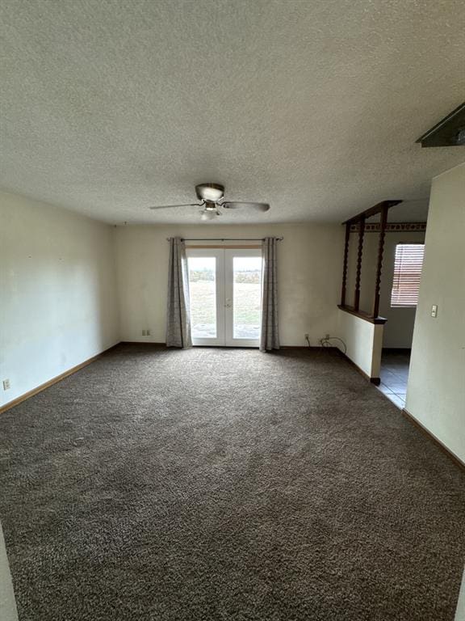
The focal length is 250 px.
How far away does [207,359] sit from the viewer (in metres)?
4.29

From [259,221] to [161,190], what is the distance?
2015mm

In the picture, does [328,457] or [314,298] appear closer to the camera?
[328,457]

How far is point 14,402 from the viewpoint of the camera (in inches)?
111

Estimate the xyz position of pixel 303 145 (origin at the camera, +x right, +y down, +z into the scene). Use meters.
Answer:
(0.50, -1.16, 1.74)

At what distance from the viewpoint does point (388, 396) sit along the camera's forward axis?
9.95ft

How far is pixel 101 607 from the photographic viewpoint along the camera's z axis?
44.3 inches

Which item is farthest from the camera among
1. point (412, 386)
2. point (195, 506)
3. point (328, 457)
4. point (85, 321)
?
point (85, 321)

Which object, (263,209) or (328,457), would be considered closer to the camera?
(328,457)

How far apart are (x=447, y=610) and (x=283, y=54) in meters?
2.52

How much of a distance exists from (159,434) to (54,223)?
3088 mm

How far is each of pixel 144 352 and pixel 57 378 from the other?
1.44m

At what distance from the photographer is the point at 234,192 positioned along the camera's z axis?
9.20 feet

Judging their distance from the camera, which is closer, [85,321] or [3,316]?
[3,316]

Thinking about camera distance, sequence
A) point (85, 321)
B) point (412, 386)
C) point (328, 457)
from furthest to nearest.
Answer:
1. point (85, 321)
2. point (412, 386)
3. point (328, 457)

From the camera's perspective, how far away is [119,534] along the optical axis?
56.6 inches

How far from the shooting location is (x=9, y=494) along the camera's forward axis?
1.70 m

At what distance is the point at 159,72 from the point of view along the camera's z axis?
111cm

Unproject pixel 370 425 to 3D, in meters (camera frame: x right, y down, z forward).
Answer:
(1.37, 1.14, 2.47)

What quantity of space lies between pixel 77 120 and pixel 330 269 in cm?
420

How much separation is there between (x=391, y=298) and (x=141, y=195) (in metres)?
4.57

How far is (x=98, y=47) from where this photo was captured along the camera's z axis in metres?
0.99

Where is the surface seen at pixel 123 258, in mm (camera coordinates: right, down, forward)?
(-2123, -1018, 4859)
